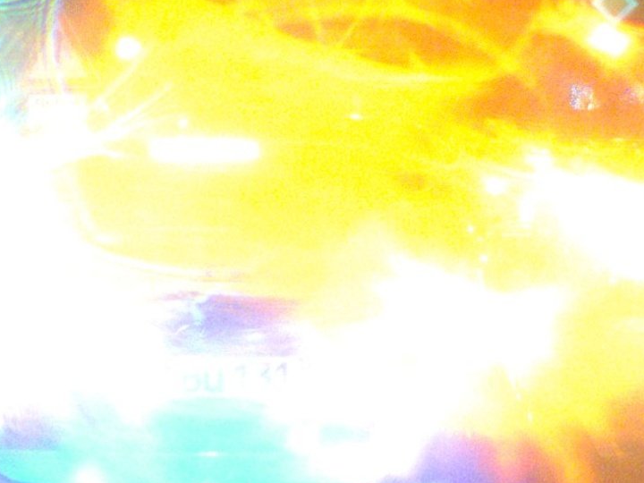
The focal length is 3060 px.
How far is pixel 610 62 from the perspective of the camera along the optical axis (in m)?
52.2

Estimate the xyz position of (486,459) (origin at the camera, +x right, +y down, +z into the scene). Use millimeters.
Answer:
(413, 545, 7730)

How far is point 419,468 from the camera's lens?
7.72 m

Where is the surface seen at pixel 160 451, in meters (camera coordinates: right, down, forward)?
(-0.40, 0.52, 7.74)

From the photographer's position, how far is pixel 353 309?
25.4 ft

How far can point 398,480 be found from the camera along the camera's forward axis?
7.71 metres

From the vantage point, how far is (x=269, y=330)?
775 cm

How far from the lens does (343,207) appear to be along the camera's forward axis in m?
7.78

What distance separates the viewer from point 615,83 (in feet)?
171

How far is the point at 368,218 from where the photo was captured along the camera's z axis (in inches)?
309

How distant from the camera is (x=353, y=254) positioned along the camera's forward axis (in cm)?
771
